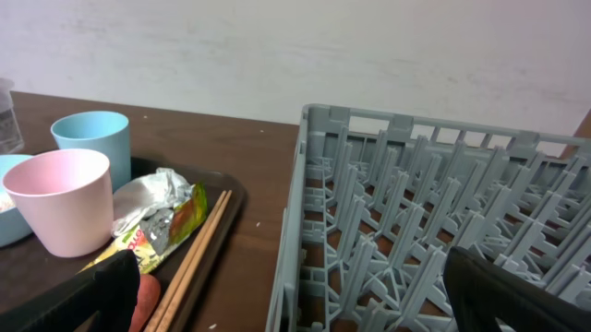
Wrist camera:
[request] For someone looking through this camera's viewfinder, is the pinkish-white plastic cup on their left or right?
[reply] left
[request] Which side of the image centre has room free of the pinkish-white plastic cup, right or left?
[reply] right
